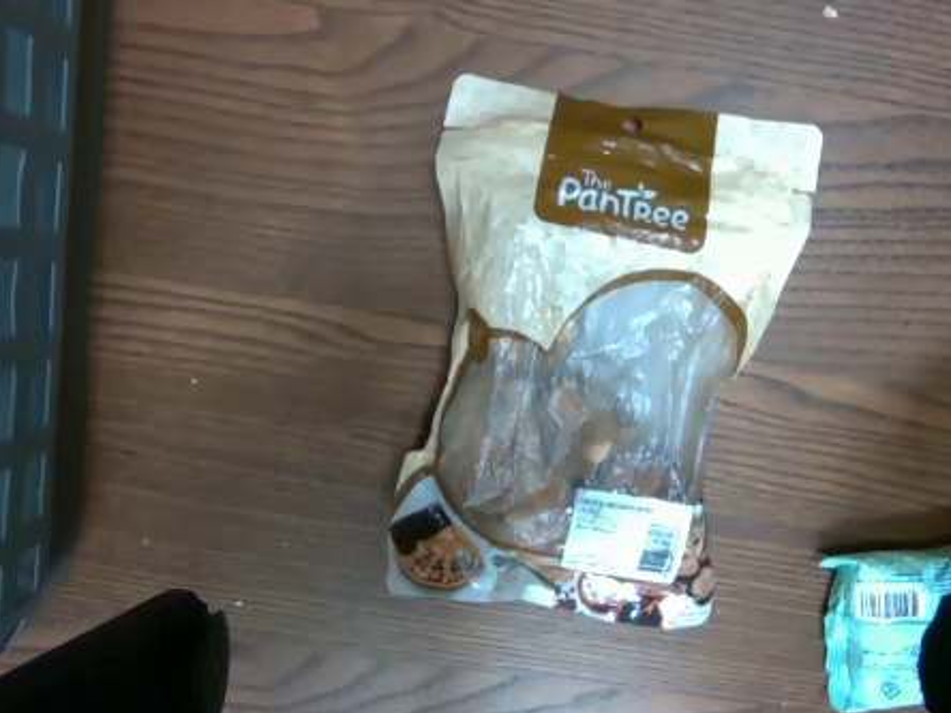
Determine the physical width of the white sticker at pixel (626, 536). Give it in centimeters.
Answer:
4.9 centimeters.
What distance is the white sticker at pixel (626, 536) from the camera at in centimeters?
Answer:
28.9 centimeters.
